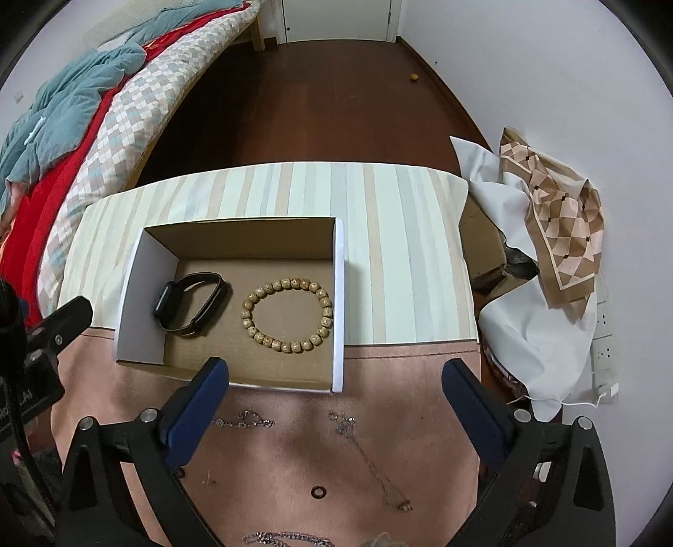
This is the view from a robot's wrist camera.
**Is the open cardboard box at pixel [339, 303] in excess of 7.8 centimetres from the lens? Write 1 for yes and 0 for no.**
1

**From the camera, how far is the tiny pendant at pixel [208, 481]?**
approximately 17.7 centimetres

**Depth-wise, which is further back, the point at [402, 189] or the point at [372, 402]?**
the point at [402, 189]

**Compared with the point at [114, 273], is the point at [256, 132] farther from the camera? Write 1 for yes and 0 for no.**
1

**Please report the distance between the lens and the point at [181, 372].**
approximately 19.0 centimetres

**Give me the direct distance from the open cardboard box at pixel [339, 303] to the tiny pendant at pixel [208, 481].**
approximately 22.0 centimetres

